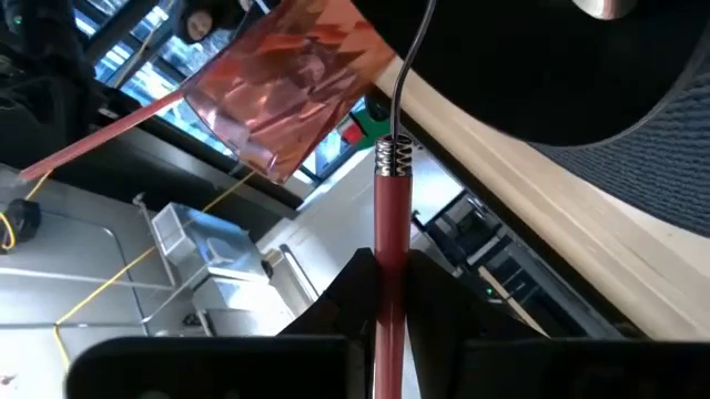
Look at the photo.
Pixel (454, 198) is farther from the camera than the pink shaft at (389, 249) by 3.54 meters.
Pixel (52, 241) is farther from the camera than pixel (39, 53) by 2.46 meters.
Pixel (181, 182) is farther from the camera than pixel (570, 277) by 3.46 meters.
Pixel (192, 204) is farther from the camera than pixel (89, 221) by 1.00 meters.
The segment joining pixel (39, 53) and the pink shaft at (389, 249) has a length of 0.42 meters.
The distance from pixel (52, 241) to pixel (89, 221) is 0.41 meters.
